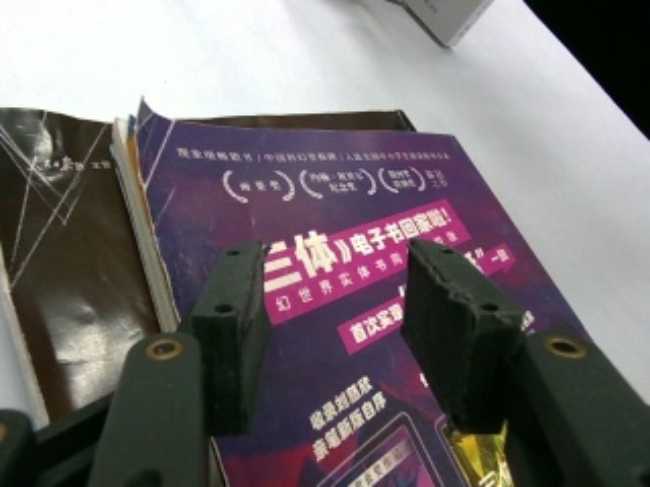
camera to the top cover at 358,305 distance pls
Spell it out.
=> sixteen centimetres
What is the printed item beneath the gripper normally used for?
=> Reading
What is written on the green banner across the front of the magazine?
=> The banner with the large white Chinese text is pink, not green, and it reads 三体》电子书回家啦!
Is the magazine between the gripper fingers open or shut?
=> Shut
